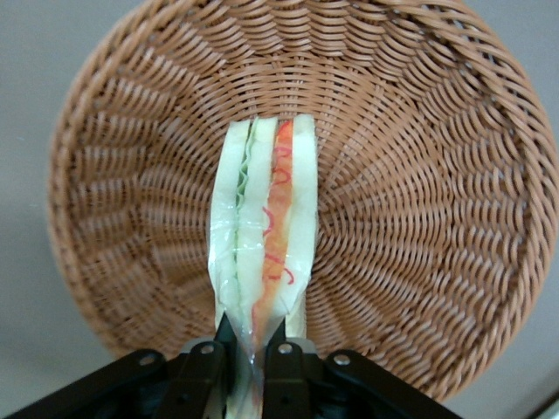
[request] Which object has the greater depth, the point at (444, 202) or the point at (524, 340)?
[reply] the point at (524, 340)
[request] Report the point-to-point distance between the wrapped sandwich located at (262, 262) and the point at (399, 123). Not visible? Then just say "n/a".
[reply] approx. 135 millimetres
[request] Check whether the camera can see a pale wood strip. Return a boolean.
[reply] false
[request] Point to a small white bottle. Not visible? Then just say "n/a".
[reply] n/a
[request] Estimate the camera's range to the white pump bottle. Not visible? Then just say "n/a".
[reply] n/a
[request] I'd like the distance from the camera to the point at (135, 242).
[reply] approx. 246 millimetres
